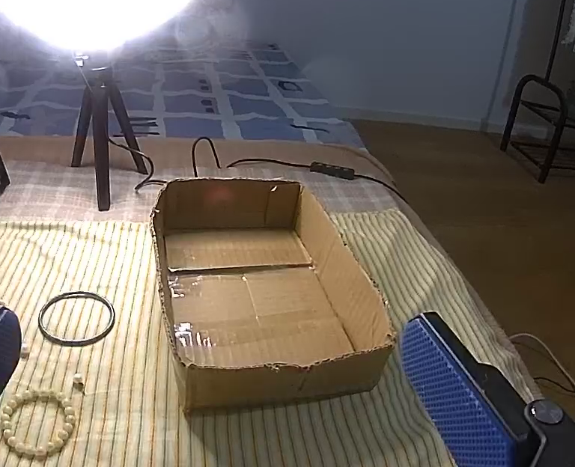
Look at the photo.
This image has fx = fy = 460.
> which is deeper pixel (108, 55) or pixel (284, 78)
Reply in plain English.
Pixel (284, 78) is deeper.
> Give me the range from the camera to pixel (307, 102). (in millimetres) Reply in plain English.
Around 1095 millimetres.
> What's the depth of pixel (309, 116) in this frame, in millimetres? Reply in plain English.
It's about 1005 millimetres away.
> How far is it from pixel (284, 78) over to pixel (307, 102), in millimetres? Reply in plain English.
Roughly 226 millimetres in a straight line.
